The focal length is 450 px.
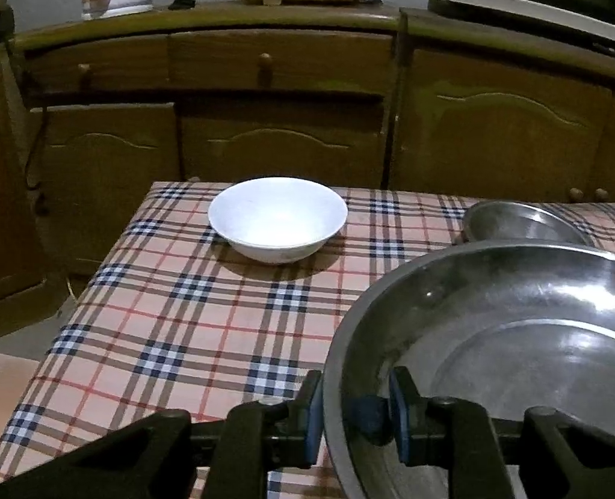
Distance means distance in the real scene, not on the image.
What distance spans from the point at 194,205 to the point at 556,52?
2.033 ft

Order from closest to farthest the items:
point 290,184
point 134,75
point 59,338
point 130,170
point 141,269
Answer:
1. point 59,338
2. point 141,269
3. point 290,184
4. point 134,75
5. point 130,170

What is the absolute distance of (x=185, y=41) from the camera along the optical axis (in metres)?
0.685

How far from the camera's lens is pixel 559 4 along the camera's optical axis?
621 mm

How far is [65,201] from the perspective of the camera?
91.0 cm

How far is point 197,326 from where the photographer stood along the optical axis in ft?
1.359

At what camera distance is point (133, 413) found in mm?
325

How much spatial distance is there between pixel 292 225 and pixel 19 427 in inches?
14.48

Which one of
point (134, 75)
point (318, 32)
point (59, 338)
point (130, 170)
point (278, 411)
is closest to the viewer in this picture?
point (278, 411)

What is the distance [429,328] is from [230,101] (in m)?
0.663

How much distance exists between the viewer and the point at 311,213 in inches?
20.74

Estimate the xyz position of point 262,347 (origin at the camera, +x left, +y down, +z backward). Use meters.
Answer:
(0.041, 0.087, -0.396)

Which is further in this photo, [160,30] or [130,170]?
[130,170]

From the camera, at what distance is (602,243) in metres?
0.553

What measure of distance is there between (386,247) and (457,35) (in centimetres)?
38.2

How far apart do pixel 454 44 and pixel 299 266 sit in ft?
1.475

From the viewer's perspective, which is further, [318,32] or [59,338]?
[318,32]

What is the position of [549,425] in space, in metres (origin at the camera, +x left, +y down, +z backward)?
(-0.050, 0.037, -0.079)

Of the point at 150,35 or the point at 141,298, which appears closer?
the point at 141,298

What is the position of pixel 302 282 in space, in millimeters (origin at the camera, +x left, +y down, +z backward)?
(5, 35, -473)

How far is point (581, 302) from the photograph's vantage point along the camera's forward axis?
207 mm

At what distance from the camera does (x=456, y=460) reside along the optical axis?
7.3 cm

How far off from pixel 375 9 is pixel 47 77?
651 millimetres
